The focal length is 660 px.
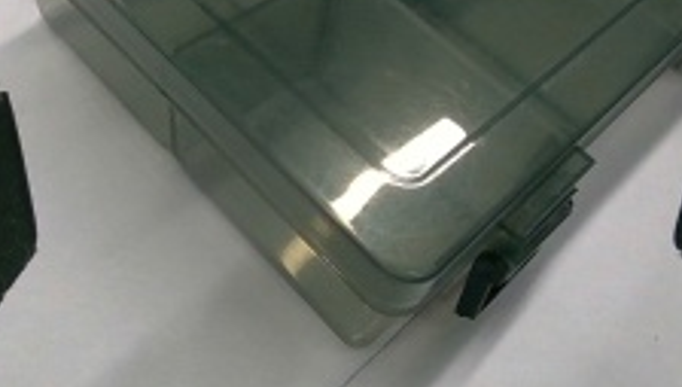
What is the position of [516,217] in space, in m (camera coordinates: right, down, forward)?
(0.032, 0.004, 0.124)

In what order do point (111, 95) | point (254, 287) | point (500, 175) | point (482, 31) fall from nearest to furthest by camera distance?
point (500, 175)
point (254, 287)
point (111, 95)
point (482, 31)

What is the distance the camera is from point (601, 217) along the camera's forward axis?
17.7cm

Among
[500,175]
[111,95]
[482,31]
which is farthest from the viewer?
[482,31]

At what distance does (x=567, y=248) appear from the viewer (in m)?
0.170

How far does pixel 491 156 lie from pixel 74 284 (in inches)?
3.63

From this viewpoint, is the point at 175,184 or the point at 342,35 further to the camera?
the point at 175,184

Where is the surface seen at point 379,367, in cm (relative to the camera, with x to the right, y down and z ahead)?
(0.8, 3.8, 14.6)

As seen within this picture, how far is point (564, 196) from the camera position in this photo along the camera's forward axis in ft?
0.431

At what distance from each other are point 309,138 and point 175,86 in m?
0.029

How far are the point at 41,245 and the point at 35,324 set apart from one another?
0.061ft

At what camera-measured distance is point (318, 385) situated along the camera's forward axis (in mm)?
141

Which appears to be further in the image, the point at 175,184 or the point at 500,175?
the point at 175,184

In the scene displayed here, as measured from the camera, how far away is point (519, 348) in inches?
6.05

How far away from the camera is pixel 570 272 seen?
16.7cm

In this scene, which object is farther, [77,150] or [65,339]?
[77,150]

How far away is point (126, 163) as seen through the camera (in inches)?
6.33

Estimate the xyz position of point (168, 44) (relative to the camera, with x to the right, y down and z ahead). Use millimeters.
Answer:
(-34, -29, 127)

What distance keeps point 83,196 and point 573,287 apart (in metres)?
0.120

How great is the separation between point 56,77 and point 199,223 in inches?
2.27

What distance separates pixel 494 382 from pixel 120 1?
114 mm

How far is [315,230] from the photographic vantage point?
0.116m

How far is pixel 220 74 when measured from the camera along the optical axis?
126mm
